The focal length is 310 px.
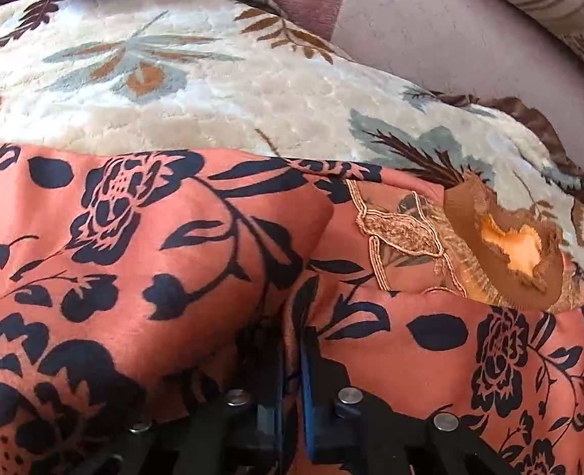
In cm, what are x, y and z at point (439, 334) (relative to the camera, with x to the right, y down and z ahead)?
(6.7, 4.3, 12.4)

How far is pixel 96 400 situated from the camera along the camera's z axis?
0.196 ft

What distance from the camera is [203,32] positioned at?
0.780ft

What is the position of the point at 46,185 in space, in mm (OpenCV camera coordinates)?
(-123, -28, 119)

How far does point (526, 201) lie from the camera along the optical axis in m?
0.253

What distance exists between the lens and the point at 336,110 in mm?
227

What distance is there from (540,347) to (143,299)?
235 mm

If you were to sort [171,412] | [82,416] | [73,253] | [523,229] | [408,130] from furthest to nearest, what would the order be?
[408,130]
[523,229]
[73,253]
[171,412]
[82,416]

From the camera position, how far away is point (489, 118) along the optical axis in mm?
320

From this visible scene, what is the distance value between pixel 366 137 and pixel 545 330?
0.642 ft

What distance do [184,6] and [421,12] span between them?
0.262 metres

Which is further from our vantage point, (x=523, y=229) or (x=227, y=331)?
(x=523, y=229)

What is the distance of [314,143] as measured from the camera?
7.75 inches

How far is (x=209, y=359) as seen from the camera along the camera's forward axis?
3.48 inches

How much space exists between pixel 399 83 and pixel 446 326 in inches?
10.73

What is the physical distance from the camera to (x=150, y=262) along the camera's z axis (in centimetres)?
8.5

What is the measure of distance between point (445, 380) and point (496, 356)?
5.1 cm

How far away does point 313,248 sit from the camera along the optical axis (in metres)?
0.113

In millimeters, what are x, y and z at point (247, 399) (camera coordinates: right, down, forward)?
(-11, 41, 70)

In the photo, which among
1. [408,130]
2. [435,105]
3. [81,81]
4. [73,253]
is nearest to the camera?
[73,253]

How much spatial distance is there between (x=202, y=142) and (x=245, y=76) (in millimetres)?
89

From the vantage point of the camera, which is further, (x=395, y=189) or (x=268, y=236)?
(x=395, y=189)

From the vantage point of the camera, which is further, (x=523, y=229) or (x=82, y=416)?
(x=523, y=229)
